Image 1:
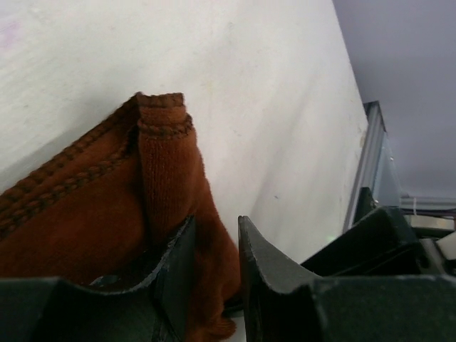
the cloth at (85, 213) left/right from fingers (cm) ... left by 5.3
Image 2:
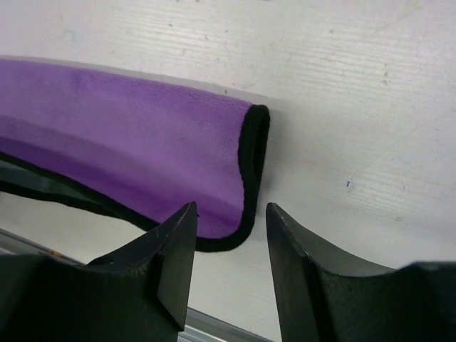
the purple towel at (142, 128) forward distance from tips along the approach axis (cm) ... 8.5
